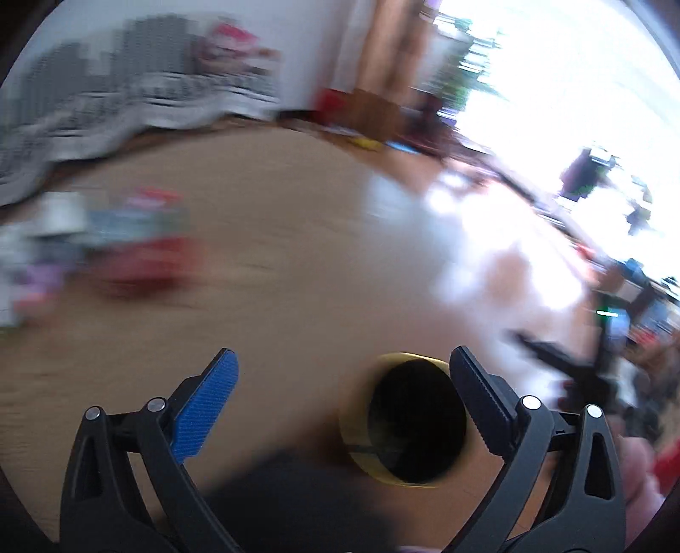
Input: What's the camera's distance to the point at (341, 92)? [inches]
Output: The distance from the camera to the point at (341, 92) is 78.5 in.
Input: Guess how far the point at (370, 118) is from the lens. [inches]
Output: The point at (370, 118) has a depth from the camera of 73.3 in.
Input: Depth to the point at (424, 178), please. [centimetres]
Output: The range from the camera to the point at (424, 178) is 178.5 cm.
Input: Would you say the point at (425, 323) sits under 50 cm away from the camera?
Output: Yep
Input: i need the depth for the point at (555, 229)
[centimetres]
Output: The camera is separated from the point at (555, 229) by 233.9 cm.
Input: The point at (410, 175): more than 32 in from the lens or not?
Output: Yep
